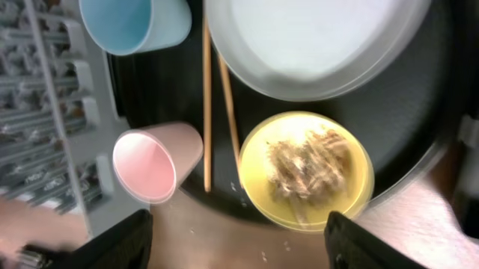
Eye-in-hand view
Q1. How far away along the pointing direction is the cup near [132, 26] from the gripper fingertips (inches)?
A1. 7.4 inches

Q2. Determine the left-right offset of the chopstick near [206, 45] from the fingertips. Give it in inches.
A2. left 1.4 inches

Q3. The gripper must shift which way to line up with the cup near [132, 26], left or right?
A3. left

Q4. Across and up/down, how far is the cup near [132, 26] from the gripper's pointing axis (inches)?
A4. left 4.2 inches; up 2.7 inches

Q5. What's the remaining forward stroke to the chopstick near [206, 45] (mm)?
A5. 215 millimetres

